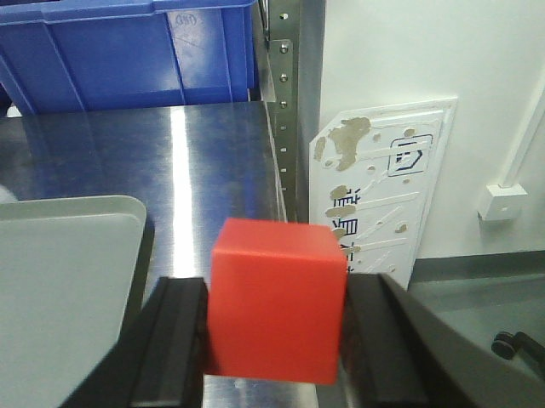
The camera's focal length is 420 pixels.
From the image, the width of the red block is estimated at 32 millimeters.
